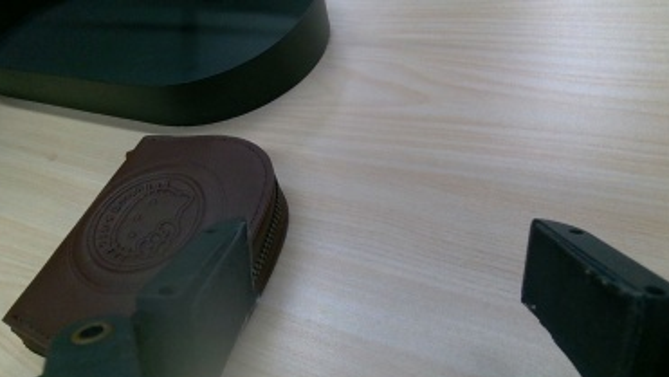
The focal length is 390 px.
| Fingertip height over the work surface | 4.7 centimeters. |
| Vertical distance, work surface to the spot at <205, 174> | 2.6 centimeters. |
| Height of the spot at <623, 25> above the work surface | 0.0 centimeters. |
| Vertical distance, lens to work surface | 14.6 centimeters. |
